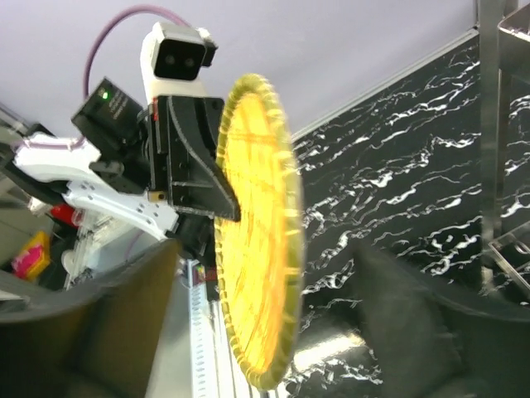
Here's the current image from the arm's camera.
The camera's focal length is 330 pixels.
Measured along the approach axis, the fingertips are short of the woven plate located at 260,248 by 3.0 centimetres.
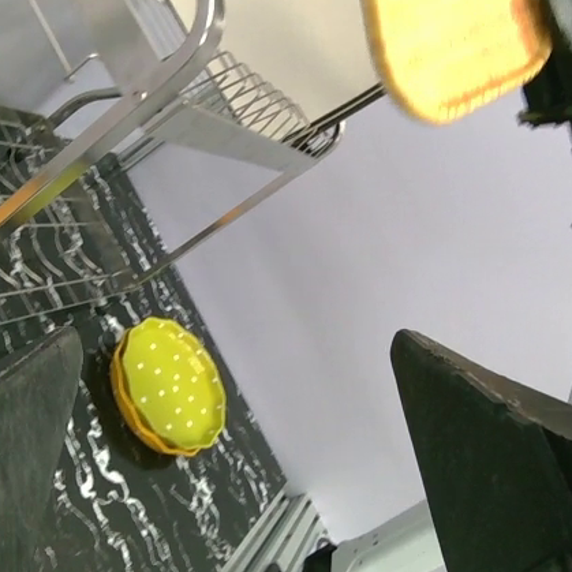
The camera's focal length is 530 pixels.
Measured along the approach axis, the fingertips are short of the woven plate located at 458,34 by 23.1 centimetres.
